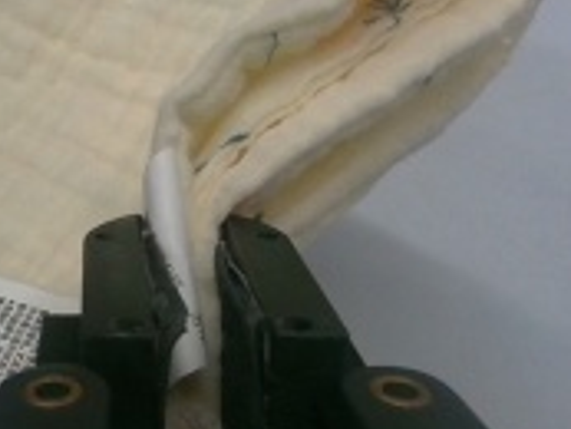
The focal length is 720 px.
Say which is more distant from the camera: point x=414, y=272 or point x=229, y=103.
Answer: point x=414, y=272
Could you estimate how far point x=242, y=331 is from the camera?
Answer: approximately 8.4 cm
Tell me the distance between point x=229, y=103 and point x=272, y=183.
Answer: approximately 2.0 cm
Of point x=34, y=34 and point x=150, y=235, which is a longer way from the camera?
Answer: point x=34, y=34
What's the camera depth reading for point x=394, y=44?
Answer: approximately 13.0 cm
